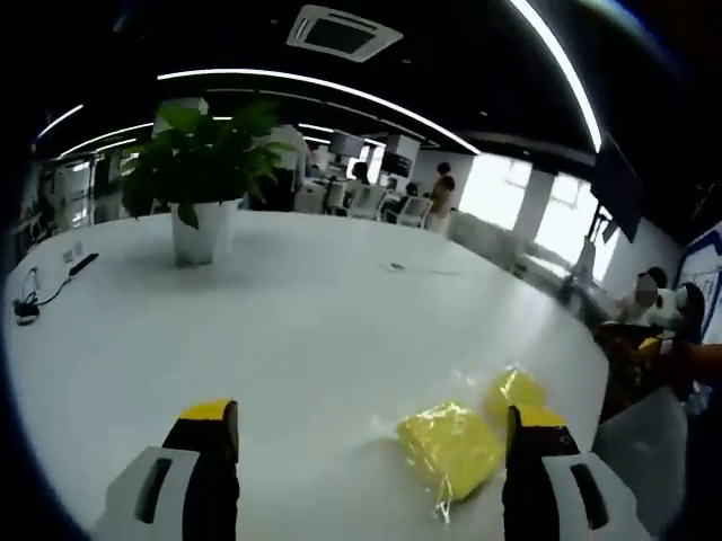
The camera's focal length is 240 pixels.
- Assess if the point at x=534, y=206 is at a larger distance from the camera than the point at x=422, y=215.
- Yes.
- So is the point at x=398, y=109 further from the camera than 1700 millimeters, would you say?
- Yes.
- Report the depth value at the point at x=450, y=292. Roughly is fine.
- 567 millimeters.
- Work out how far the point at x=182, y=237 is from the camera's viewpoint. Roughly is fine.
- 339 millimeters.
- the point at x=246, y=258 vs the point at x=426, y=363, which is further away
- The point at x=246, y=258.
